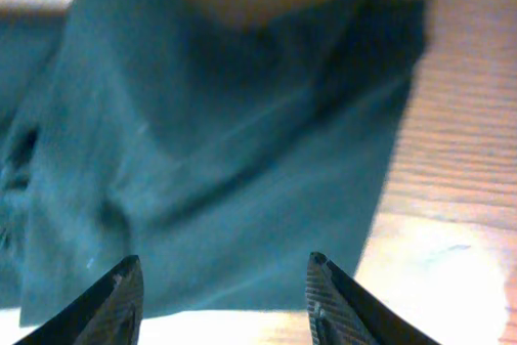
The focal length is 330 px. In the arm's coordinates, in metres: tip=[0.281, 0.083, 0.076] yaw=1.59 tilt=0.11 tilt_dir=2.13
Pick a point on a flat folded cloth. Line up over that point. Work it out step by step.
Flat folded cloth: pixel (225, 149)
Spot straight below the gripper: (207, 164)
Error right in the image ≈ 0.010 m
Error up in the image ≈ 0.007 m
Image right, in the arm's axes = (cos(yaw), sin(yaw)) = (cos(1.59), sin(1.59)) = (-0.019, 1.000)
Image up, in the arm's axes = (-sin(yaw), cos(yaw)) = (-1.000, -0.019)
Move = error right × image right + error up × image up = 0.010 × (-0.019, 1.000) + 0.007 × (-1.000, -0.019) = (-0.007, 0.010) m
Goal = tip + move = (0.281, 0.083) + (-0.007, 0.010) = (0.274, 0.093) m
Length of the move = √((-0.007)² + 0.010²) = 0.012 m
Already lined up (within 0.02 m)? 0.012 < 0.02, so yes
